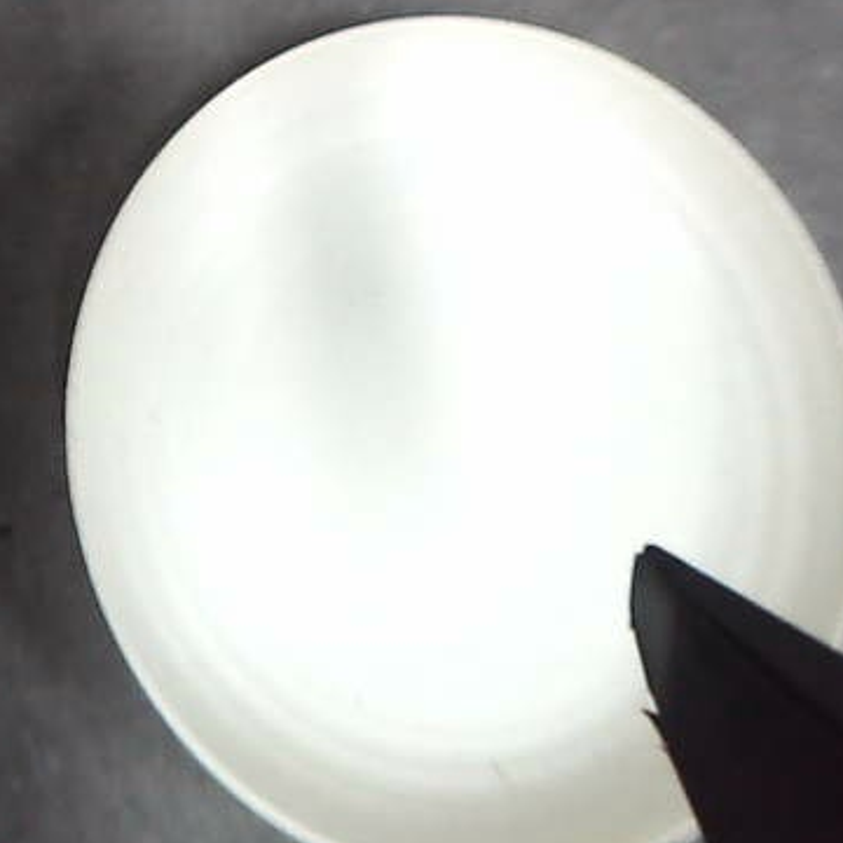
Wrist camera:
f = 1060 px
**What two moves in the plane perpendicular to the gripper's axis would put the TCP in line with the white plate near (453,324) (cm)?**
Go 4.1 centimeters right and 2.6 centimeters down.

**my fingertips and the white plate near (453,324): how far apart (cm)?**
16.3 centimeters, roughly.

